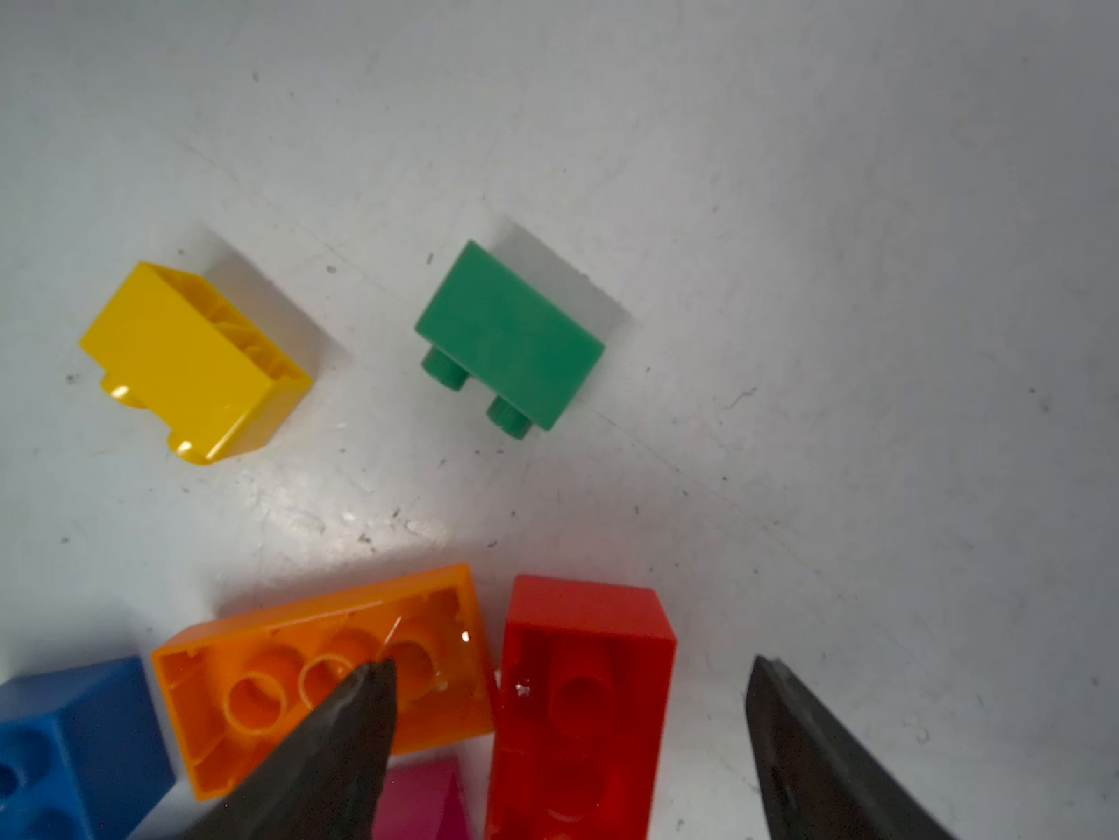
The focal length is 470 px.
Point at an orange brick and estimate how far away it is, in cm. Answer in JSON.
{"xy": [261, 682], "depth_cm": 10.0}
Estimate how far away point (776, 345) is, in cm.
10.6
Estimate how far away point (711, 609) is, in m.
0.111
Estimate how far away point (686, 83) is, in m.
0.100
